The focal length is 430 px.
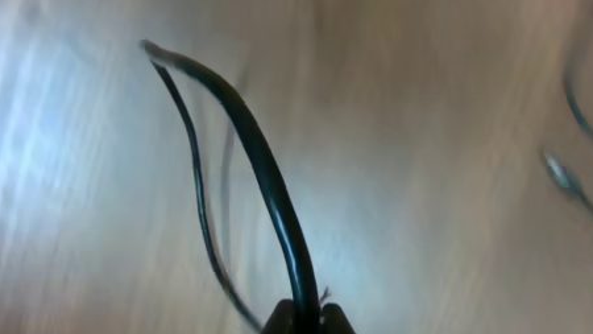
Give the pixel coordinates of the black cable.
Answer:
(268,172)

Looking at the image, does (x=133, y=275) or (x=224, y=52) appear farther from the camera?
(x=133, y=275)

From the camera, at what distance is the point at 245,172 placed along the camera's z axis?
30.1 centimetres

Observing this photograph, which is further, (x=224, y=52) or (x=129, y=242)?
(x=129, y=242)

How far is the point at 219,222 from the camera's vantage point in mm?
307

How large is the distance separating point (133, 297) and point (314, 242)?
13.8 cm

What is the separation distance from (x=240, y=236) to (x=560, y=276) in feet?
0.791

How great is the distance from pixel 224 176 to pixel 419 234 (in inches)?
5.74

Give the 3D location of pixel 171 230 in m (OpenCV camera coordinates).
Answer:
(-0.088, 0.045, 0.308)

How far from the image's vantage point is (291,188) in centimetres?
30.2

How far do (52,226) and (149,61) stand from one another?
5.37 inches

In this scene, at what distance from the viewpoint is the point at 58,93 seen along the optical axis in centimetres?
29.4

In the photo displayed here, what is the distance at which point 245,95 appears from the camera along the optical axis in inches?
11.52

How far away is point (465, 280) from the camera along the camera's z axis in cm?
31.2

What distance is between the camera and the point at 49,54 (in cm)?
29.0

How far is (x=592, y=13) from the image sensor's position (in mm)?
282

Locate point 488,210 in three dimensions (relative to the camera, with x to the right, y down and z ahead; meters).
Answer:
(0.139, 0.032, 0.303)
